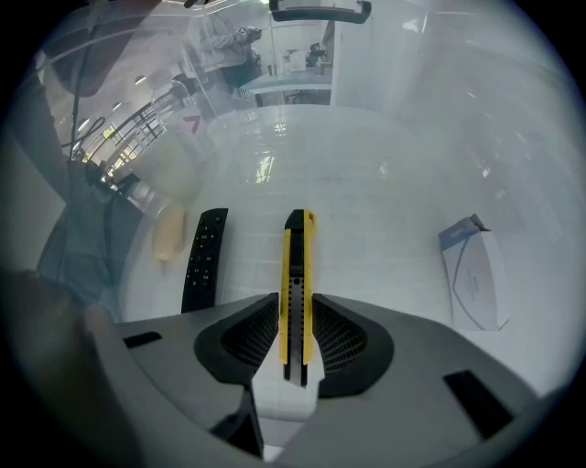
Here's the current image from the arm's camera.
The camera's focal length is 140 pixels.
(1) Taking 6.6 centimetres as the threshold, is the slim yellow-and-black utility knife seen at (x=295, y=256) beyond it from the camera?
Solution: Yes
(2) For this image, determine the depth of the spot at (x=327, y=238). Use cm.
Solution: 14.9 centimetres
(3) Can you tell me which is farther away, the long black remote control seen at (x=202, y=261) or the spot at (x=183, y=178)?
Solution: The spot at (x=183, y=178)
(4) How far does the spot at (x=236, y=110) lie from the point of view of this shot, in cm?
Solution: 32.9 centimetres
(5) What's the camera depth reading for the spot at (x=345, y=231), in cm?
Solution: 15.0 centimetres
